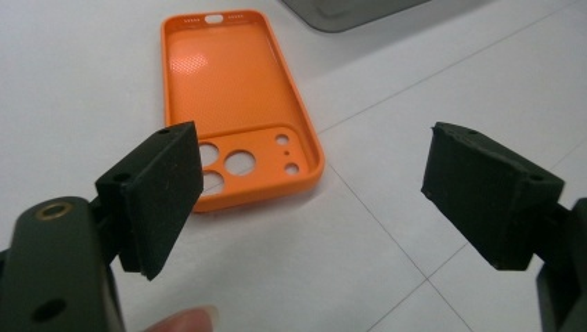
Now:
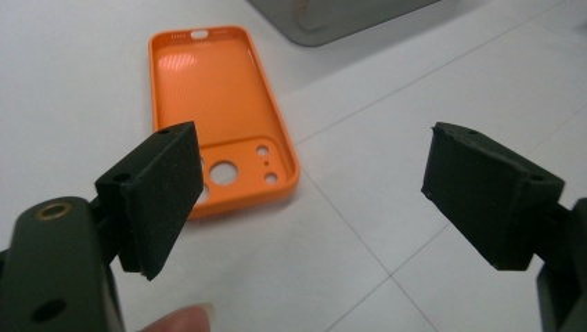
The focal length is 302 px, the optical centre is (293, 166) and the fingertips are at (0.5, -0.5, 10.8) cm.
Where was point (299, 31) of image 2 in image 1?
[319, 16]
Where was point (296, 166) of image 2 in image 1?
[320, 157]
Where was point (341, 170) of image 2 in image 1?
[368, 162]
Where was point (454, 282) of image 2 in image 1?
[500, 288]
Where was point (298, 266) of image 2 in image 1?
[323, 266]
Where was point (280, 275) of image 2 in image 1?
[303, 276]
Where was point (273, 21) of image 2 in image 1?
[292, 6]
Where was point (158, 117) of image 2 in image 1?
[170, 105]
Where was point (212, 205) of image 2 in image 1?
[227, 197]
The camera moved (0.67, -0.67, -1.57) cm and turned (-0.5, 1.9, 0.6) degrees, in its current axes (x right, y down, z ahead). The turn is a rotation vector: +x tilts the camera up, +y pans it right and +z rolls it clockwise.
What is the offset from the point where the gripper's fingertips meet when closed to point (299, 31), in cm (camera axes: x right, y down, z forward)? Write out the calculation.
Match in image 1: (319, 16)
Lens distortion: small
Without the rotation = (319, 16) rotated by (0.5, -1.9, -0.6) degrees = (307, 13)
Disparity in y = 13 - 31 = -18 px
Pixels from centre = 13 - 166 = -153 px
Depth = (focal length · move down - pixels from centre · move ahead) / disparity = (302 · (-0.67) - (-153) · (-1.57)) / (-18) = (-202.34 - 240.21) / (-18) = -442.55 / (-18) = 24.6 cm
Right of the camera = (x - centre x) · depth / focal length = (299 - 293) · 24.6 / 302 = 0.5 cm
Down from the camera = (y - centre y) · depth / focal length = (31 - 166) · 24.6 / 302 = -11.0 cm
From the fingertips = (right, down, depth) - fingertips = (0.5, -11.0, 24.6) - (0.5, -0.5, 10.8) = (0.0, -10.5, 13.8) cm
If I closed now, would that point be between the fingertips? no
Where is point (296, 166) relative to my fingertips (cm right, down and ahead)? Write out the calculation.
Match in image 1: (320, 157)
Lens distortion: small
Without the rotation = (320, 157) rotated by (0.5, -1.9, -0.6) degrees = (310, 154)
Disparity in x = 310 - 296 = 14 px
Pixels from centre = 310 - 293 = 17 px
Depth = (focal length · move right - pixels from centre · move ahead) / disparity = (302 · 0.67 - 17 · (-1.57)) / 14 = (202.34 - (-26.69)) / 14 = 229.03 / 14 = 16.4 cm
Right of the camera = (x - centre x) · depth / focal length = (296 - 293) · 16.4 / 302 = 0.2 cm
Down from the camera = (y - centre y) · depth / focal length = (166 - 166) · 16.4 / 302 = 0.0 cm
From the fingertips = (right, down, depth) - fingertips = (0.2, 0.0, 16.4) - (0.5, -0.5, 10.8) = (-0.3, 0.5, 5.6) cm
If I closed now, would that point be between the fingertips? no
